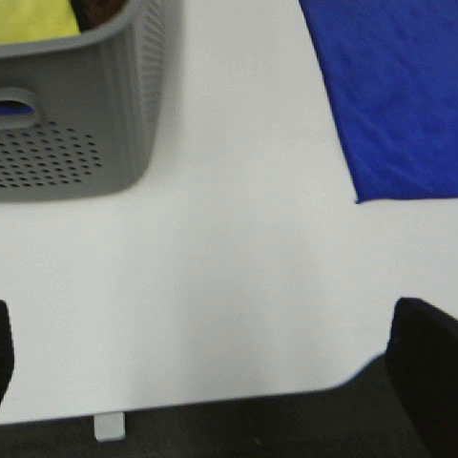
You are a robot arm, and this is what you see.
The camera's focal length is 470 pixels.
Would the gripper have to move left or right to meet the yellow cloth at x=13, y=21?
Left.
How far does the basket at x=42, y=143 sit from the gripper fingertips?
Around 0.263 meters.
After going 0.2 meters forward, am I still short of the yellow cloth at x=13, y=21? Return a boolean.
True
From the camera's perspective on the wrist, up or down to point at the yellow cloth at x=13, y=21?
Up.
